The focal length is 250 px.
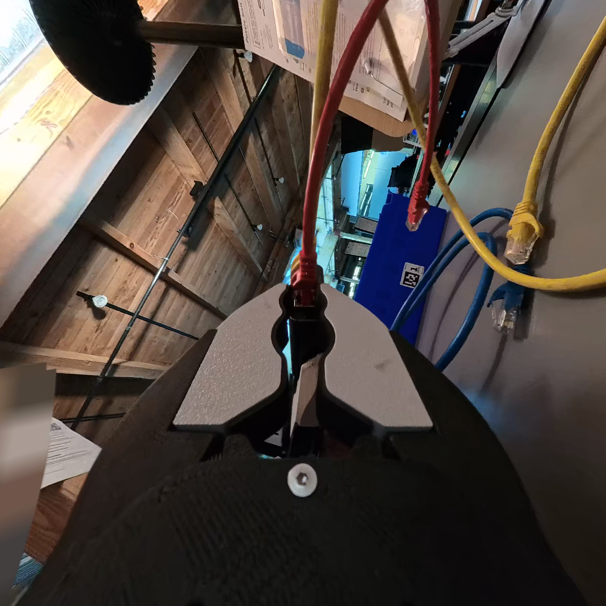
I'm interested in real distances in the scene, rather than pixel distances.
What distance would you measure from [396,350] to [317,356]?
0.066 meters

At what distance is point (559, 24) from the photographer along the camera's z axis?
212 mm

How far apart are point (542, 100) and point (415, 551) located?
1.005 feet

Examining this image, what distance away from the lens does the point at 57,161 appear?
1.619 metres

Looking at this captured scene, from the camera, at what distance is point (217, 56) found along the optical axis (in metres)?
3.038

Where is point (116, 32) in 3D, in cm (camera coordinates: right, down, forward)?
(-64.0, -92.8, 87.1)

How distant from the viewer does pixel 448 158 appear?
0.588 metres

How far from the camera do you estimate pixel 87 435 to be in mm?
3030

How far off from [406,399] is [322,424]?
2.6cm

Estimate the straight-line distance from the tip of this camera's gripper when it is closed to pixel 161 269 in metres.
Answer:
3.106

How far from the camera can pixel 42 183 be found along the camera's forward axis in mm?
1583

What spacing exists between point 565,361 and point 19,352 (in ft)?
9.934

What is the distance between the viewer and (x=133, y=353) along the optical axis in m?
3.357

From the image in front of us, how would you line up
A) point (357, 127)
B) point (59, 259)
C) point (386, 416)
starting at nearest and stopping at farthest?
point (386, 416) → point (357, 127) → point (59, 259)

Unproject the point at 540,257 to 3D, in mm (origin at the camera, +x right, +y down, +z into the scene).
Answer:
(133, -26, 143)

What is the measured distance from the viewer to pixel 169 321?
3827mm

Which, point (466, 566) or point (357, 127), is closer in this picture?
point (466, 566)

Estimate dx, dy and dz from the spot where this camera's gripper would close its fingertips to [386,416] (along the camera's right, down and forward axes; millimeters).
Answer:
(21, 37, -79)

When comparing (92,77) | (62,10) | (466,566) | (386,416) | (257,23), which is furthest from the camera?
(92,77)

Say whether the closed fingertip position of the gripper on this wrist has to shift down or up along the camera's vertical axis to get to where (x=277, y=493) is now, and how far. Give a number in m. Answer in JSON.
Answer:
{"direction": "down", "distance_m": 0.044}

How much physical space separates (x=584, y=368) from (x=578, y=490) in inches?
1.66

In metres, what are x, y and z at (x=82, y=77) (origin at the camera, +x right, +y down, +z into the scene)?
(-0.737, -0.754, 0.849)

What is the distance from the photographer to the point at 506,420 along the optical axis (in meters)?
0.131

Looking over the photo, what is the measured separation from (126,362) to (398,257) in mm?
3587

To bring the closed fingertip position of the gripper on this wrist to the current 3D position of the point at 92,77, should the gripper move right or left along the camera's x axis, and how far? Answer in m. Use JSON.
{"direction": "left", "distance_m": 0.719}

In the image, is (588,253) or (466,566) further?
(588,253)

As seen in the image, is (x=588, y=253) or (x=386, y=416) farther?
(x=588, y=253)
